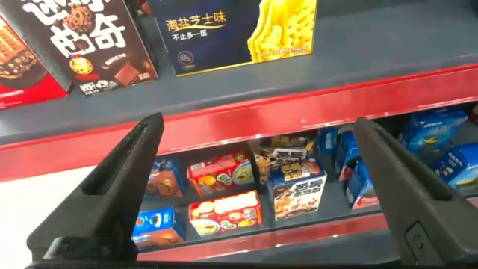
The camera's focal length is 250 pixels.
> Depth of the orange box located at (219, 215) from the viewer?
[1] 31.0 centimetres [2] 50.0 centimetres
[2]
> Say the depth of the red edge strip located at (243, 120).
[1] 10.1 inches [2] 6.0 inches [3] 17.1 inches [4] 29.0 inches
[1]
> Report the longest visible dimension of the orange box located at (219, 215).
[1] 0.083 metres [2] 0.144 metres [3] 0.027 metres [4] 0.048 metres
[2]
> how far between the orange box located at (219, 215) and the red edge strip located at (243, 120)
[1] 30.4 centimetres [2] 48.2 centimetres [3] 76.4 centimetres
[1]
